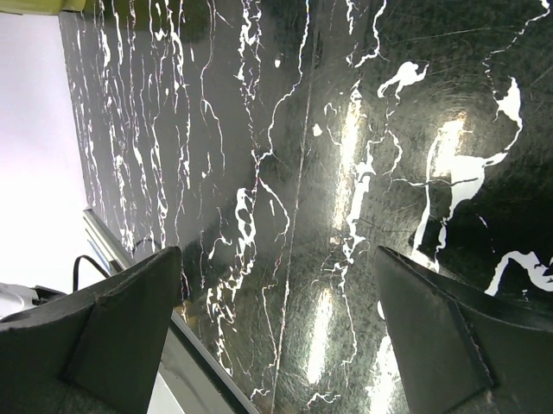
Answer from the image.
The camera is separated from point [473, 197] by 130 mm.
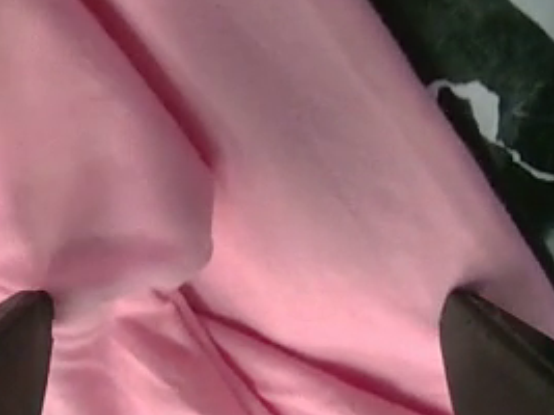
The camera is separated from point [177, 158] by 127 mm.
